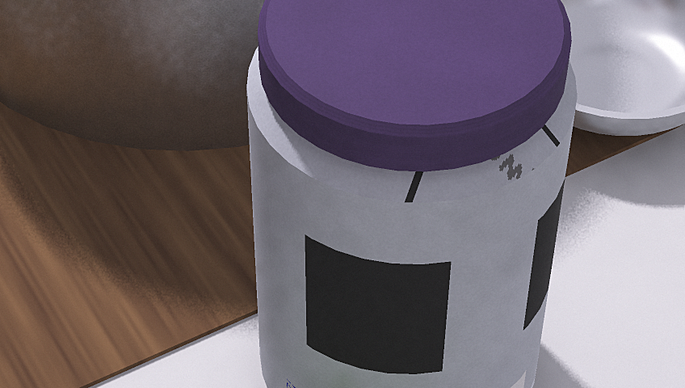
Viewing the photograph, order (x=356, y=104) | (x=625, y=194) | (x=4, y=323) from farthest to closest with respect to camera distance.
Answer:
(x=625, y=194) → (x=4, y=323) → (x=356, y=104)

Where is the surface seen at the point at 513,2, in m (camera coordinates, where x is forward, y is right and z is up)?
(0.398, 0.041, 0.046)

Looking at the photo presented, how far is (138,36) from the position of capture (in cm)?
51.3

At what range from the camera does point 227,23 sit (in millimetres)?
511

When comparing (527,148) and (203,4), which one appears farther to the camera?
(203,4)

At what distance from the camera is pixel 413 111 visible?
0.372 m

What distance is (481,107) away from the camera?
37.3 cm

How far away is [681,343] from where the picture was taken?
0.498m

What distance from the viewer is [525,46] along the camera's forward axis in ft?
1.270

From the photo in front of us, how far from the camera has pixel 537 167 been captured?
388 millimetres

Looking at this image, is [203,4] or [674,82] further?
[674,82]

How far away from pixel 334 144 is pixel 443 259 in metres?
0.042

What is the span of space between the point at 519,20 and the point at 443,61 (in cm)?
2.4

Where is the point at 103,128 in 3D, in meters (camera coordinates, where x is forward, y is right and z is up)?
(0.548, -0.080, 0.022)

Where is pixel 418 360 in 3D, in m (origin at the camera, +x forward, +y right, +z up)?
(0.423, 0.020, -0.043)

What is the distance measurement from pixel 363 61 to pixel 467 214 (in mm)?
43

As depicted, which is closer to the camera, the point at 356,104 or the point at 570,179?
the point at 356,104

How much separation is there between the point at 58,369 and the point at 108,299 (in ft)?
0.098

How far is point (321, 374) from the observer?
1.437 feet

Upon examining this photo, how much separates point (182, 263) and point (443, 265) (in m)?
0.142

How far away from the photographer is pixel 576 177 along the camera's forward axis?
21.51 inches

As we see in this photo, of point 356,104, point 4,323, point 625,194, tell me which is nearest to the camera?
point 356,104
